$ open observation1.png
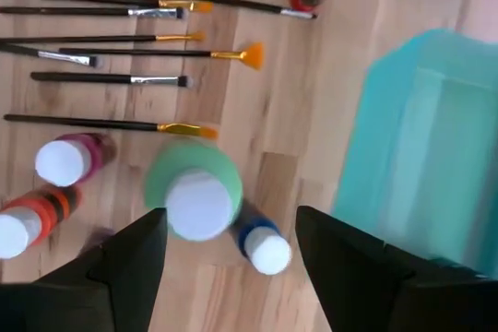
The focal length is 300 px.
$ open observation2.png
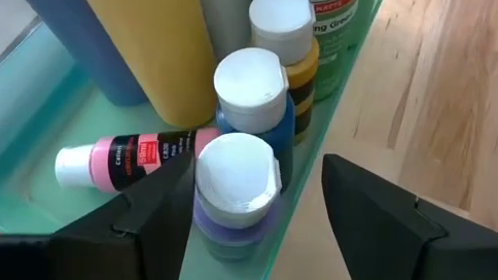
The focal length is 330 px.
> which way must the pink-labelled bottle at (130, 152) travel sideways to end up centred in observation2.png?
Right
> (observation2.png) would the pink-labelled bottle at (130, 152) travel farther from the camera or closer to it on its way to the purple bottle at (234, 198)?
Closer
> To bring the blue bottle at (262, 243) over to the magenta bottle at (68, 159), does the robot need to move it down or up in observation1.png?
Up
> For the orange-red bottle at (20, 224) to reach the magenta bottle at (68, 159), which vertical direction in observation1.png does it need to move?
Up
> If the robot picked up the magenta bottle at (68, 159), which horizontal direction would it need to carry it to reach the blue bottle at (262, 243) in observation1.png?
Right
